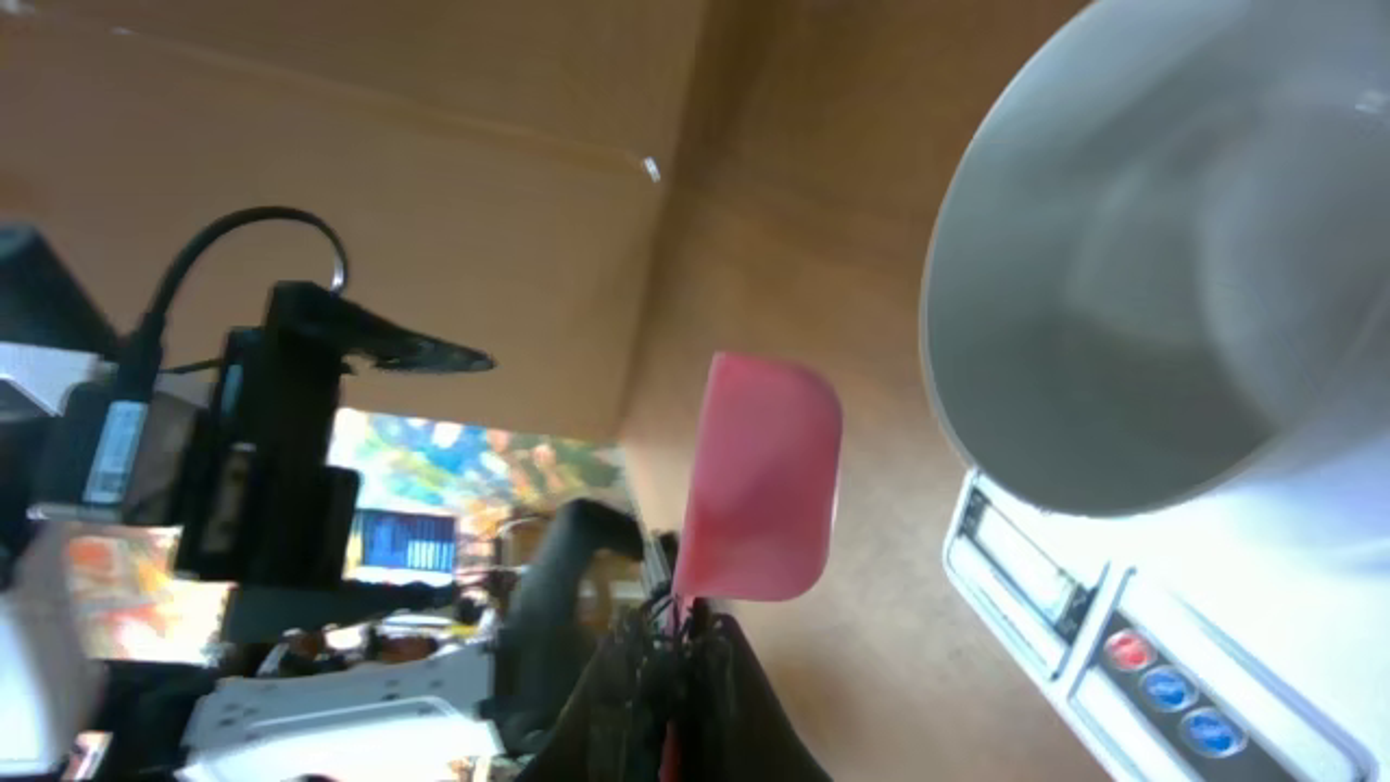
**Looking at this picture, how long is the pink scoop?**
3.6 centimeters

